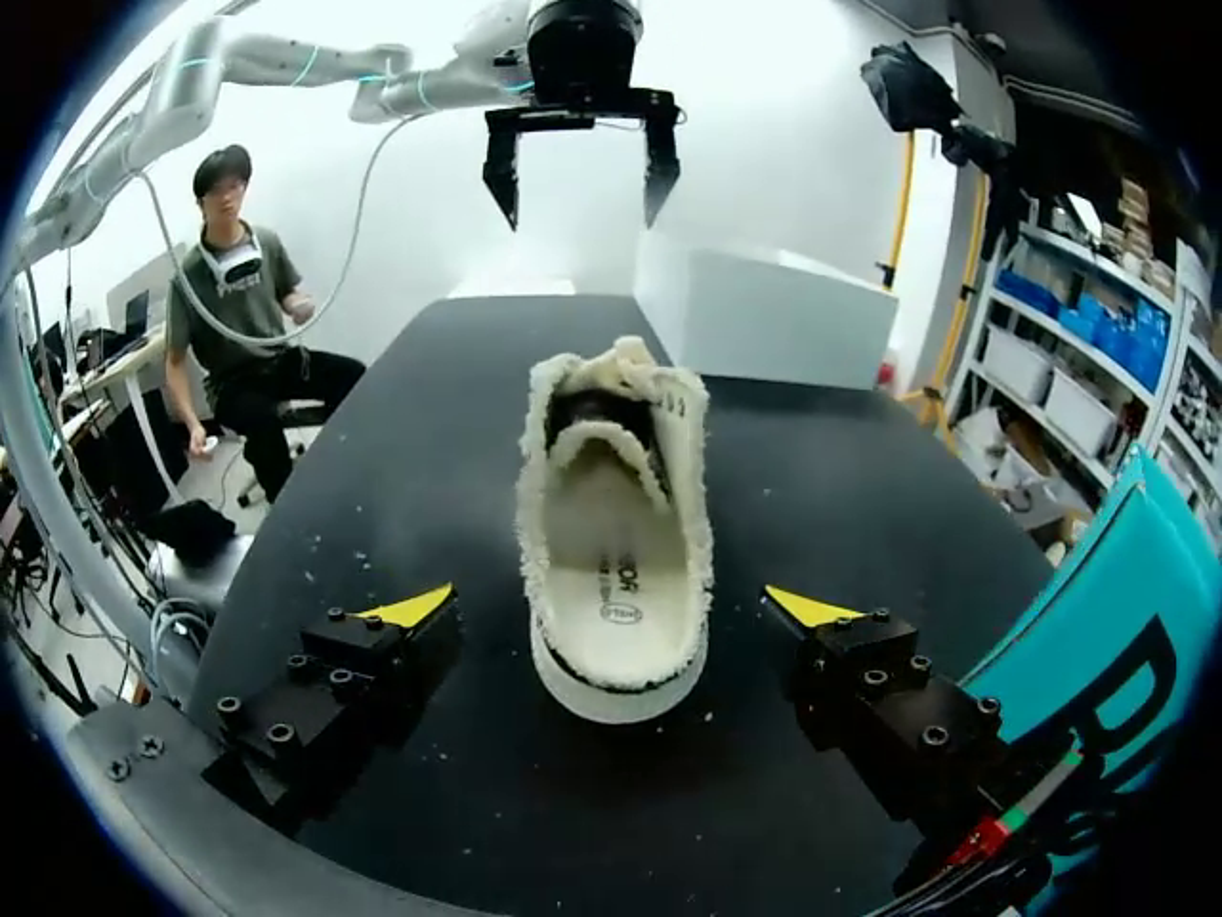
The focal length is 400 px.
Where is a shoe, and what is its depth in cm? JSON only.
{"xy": [613, 516], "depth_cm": 19.7}
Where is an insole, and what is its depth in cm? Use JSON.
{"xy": [617, 577], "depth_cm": 17.3}
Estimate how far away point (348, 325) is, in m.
1.379
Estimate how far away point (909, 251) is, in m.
1.482
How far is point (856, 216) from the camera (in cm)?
137.2
